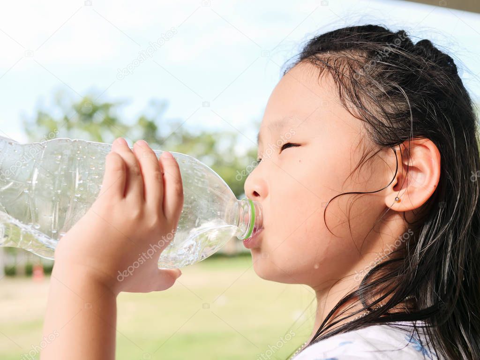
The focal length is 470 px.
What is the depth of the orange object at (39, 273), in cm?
791.4
